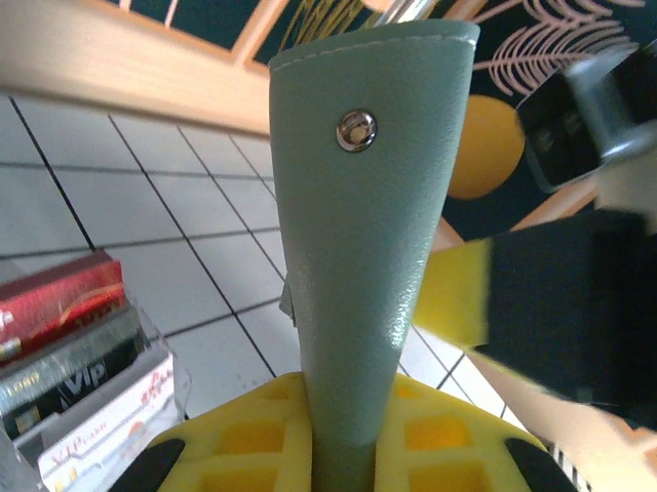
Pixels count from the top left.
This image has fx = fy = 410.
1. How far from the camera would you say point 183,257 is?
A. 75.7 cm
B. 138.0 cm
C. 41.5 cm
C
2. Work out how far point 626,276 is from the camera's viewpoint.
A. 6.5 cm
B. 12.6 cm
B
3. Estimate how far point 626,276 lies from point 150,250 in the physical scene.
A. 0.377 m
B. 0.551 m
A
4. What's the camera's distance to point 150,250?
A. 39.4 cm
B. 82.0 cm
A
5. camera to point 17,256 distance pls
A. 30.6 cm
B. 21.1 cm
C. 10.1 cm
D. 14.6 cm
A
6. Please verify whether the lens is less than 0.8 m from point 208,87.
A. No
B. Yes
B
